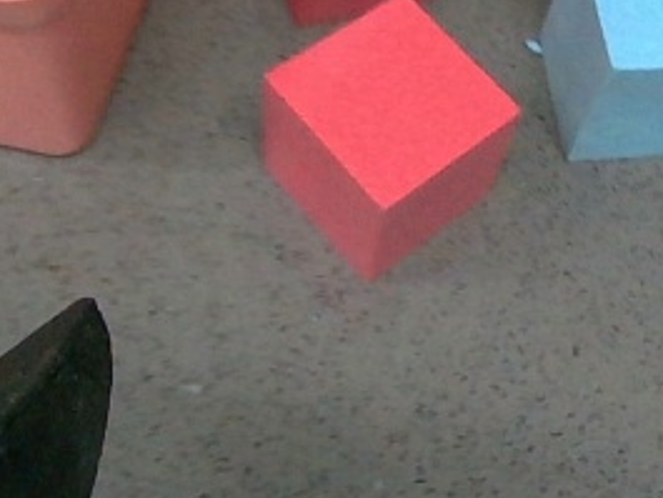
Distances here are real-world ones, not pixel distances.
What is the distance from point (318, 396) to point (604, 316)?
4.07 inches

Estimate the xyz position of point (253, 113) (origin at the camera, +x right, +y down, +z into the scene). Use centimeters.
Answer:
(-2.8, -5.0, 37.2)

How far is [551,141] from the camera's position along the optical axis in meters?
0.377

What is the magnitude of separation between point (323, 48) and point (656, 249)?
14.5cm

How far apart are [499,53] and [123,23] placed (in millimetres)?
147

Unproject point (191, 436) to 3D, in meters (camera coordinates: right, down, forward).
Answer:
(-0.042, 0.057, 0.318)

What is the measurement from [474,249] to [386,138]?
0.225 feet

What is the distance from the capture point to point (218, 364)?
0.328 meters

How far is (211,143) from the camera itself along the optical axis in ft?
1.194

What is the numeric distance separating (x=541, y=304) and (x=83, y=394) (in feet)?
0.878

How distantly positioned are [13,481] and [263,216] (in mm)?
269

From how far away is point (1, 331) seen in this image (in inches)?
12.92

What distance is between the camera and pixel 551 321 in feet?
1.129

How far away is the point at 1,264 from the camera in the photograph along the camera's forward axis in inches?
13.29

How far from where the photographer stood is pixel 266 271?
1.127 feet

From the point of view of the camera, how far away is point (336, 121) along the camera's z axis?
305mm

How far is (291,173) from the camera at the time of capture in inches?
13.38

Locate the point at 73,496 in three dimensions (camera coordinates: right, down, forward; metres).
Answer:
(-0.023, 0.023, 0.096)
